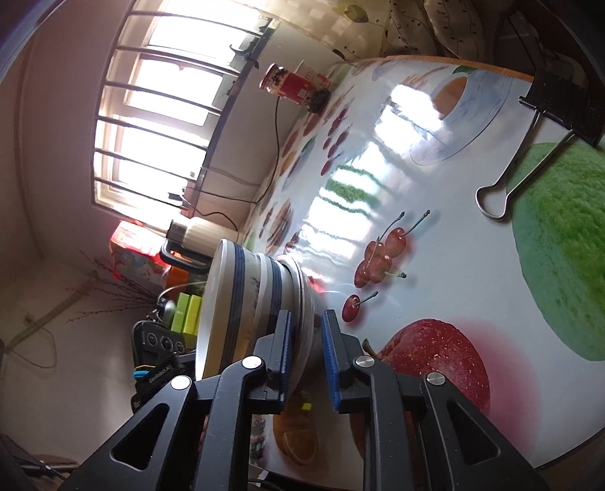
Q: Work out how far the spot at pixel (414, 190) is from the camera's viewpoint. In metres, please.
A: 0.127m
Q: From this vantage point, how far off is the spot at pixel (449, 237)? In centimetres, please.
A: 9.6cm
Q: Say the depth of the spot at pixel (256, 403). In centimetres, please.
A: 6.7cm
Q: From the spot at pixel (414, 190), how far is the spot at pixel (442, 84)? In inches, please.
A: 3.8in
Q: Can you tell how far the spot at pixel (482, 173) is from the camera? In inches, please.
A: 3.2in
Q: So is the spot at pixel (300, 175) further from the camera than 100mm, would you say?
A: Yes
